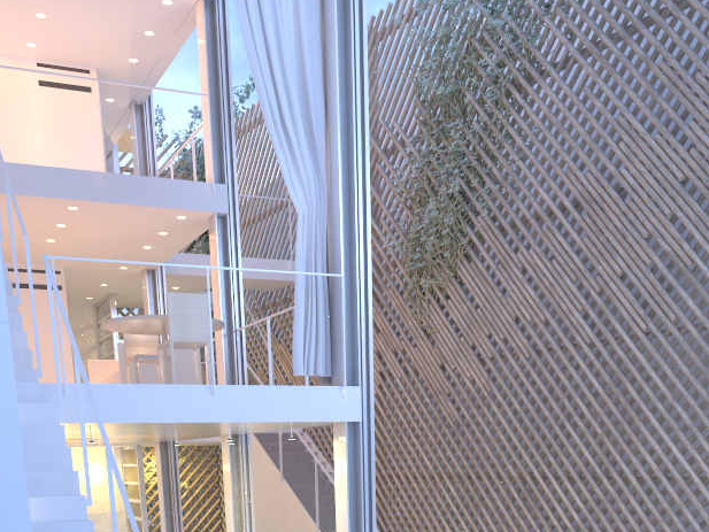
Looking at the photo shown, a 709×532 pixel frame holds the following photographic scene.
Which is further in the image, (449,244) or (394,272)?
(394,272)

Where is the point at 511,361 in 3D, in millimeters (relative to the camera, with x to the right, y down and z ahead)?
(1019, 562, 6510)

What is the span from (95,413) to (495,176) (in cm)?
407

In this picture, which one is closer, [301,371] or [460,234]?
[301,371]

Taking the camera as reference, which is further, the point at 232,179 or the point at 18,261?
the point at 18,261

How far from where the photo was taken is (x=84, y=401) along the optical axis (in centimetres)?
428

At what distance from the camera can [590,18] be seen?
632 centimetres

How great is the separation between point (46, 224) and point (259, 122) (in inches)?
135

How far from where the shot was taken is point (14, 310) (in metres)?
5.03

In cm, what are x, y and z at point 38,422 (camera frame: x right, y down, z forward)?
(-131, 59, 407)

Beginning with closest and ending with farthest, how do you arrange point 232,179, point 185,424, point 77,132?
point 185,424 < point 232,179 < point 77,132

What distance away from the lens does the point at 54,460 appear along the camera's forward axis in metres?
3.85

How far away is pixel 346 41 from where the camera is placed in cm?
517

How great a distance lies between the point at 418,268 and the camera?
7.44m

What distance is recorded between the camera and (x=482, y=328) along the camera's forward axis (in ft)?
22.4

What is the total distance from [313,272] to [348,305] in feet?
0.88

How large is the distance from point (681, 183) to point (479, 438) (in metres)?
1.99

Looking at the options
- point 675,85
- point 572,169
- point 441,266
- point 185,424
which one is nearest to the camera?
point 185,424

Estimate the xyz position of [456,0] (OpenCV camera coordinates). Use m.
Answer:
(0.64, -1.49, 7.25)

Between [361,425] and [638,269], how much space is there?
6.23ft

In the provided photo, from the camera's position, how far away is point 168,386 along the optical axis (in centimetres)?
445

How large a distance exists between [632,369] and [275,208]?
15.5ft

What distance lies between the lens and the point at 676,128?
5.74 metres
